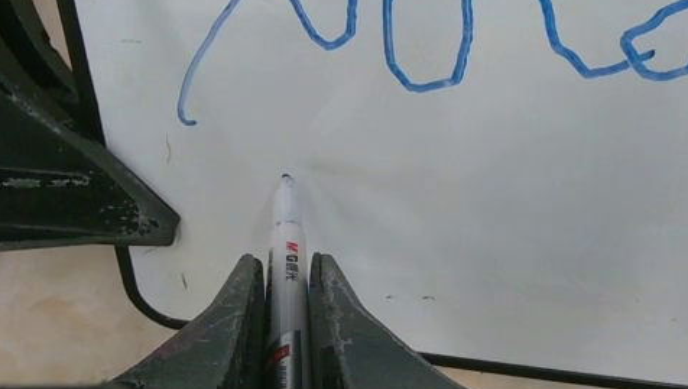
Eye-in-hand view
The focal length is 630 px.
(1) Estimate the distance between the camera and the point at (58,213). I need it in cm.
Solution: 20.8
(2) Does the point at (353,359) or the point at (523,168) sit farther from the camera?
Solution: point at (523,168)
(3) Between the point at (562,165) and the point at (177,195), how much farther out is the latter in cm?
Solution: 3.2
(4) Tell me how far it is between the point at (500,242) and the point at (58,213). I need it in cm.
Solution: 14.8
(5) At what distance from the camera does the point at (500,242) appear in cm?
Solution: 20.5
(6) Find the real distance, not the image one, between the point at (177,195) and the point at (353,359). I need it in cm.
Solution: 14.7
